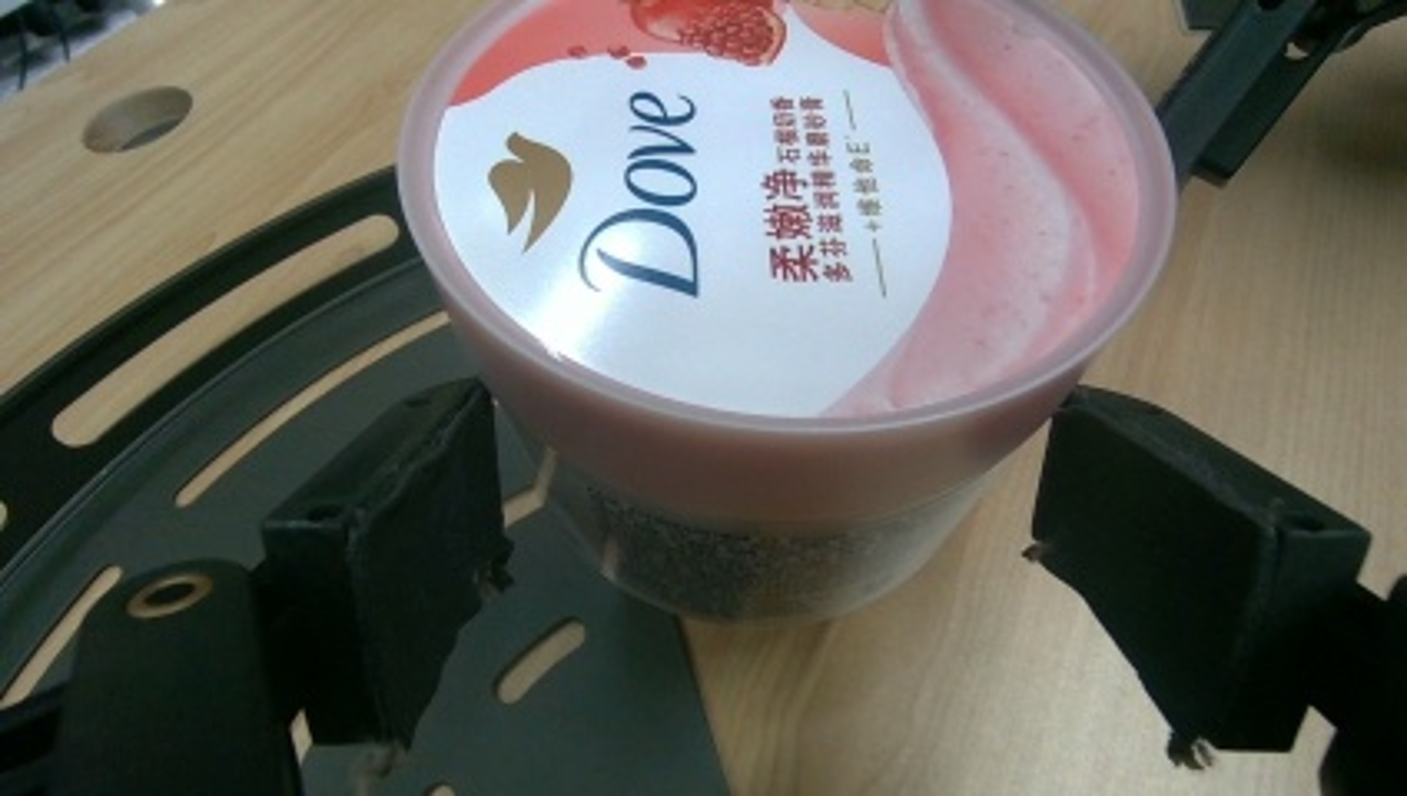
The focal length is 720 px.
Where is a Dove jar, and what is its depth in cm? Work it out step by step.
Location: (788, 217)
Edges: (449, 310), (1133, 310)
Apparent size = 1133 - 449 = 684 px
Real size ≈ 6.7 cm
Distance from the camera = focal length * real size / apparent size = 720 * 6.7 / 684 = 7.1 cm
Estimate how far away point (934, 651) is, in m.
0.17
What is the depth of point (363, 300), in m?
0.25
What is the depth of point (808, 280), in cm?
7.1
